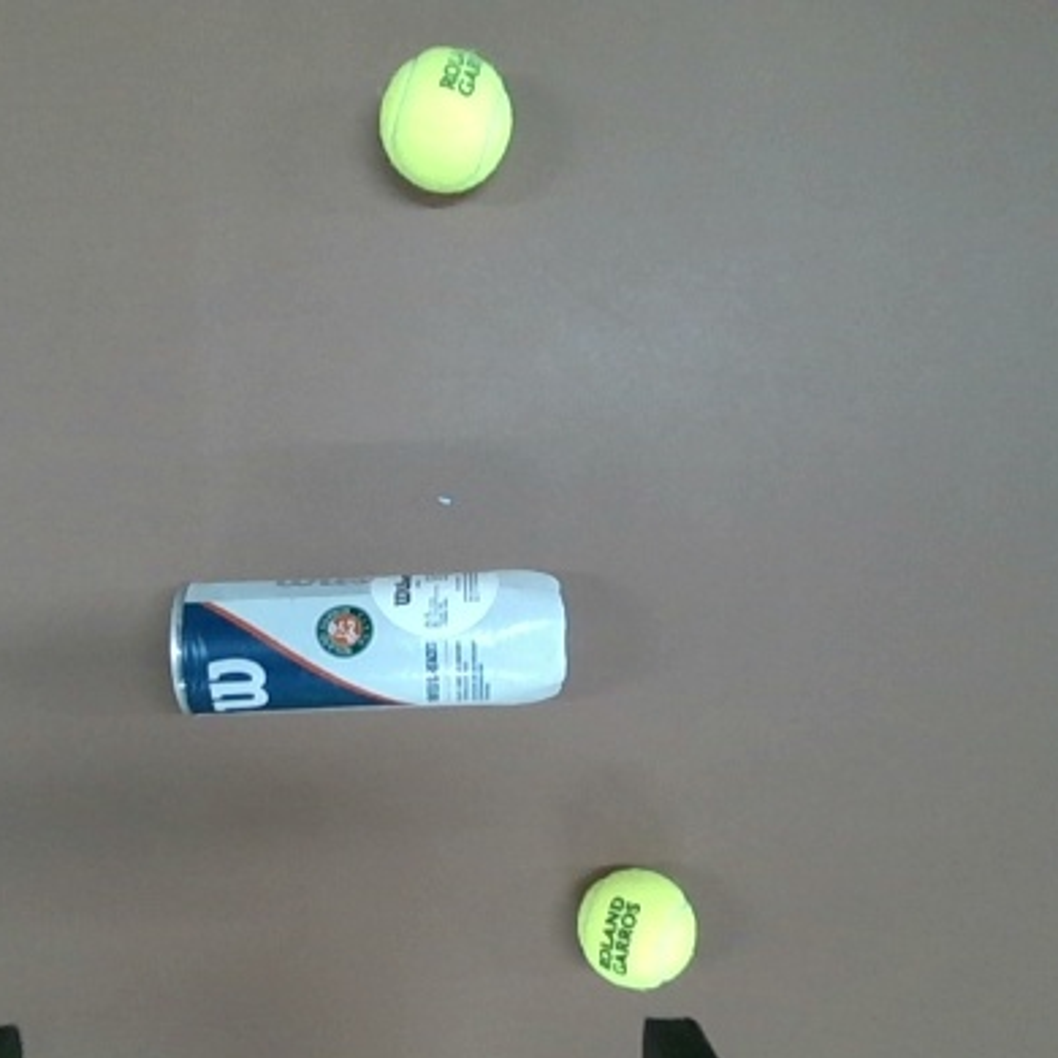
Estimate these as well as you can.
Width of the can please.
69 mm.
How long do you think the can is?
209 mm.
need distance the can at column 481, row 636 to the ball at column 443, row 107
265 mm.
Could you estimate how far the ball at column 443, row 107 is from the camera?
515 mm.
